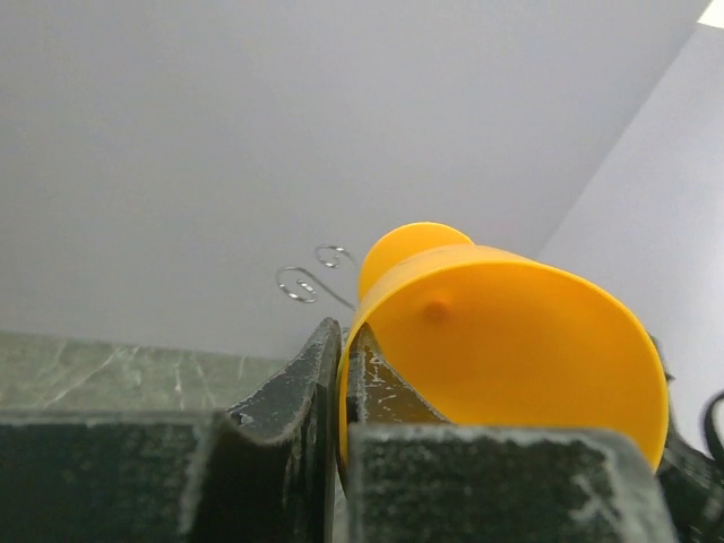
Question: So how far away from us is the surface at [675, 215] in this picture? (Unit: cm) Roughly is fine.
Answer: Roughly 83 cm from the viewpoint.

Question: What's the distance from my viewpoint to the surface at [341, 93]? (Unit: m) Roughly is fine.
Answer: 0.69 m or so.

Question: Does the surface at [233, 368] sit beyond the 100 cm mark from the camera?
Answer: No

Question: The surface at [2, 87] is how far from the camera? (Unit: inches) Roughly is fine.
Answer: Looks like 21 in.

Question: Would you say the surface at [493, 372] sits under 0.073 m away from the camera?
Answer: No

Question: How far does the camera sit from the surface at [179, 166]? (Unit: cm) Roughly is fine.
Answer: 66 cm, roughly.

